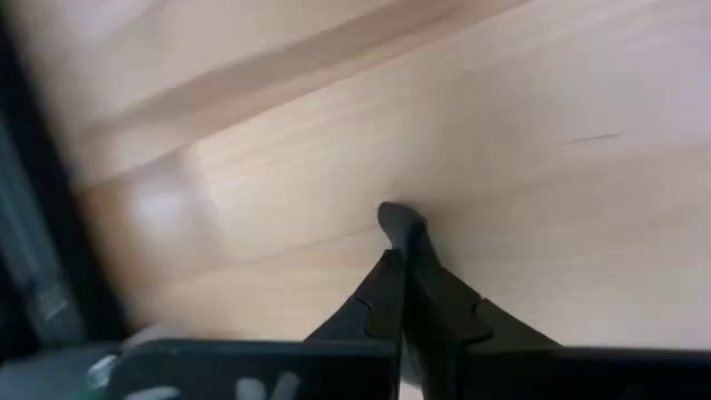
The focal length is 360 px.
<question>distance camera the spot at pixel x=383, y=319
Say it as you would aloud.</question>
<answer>Sixty-four millimetres.</answer>
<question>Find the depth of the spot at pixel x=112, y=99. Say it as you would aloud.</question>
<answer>One hundred thirty millimetres.</answer>
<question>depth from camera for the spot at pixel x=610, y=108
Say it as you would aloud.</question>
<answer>Eighty-seven millimetres.</answer>
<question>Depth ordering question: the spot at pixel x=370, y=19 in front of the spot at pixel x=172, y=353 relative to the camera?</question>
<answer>No.</answer>
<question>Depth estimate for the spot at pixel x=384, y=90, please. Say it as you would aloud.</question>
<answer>One hundred two millimetres.</answer>
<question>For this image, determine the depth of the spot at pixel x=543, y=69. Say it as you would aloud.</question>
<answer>Eighty-nine millimetres.</answer>
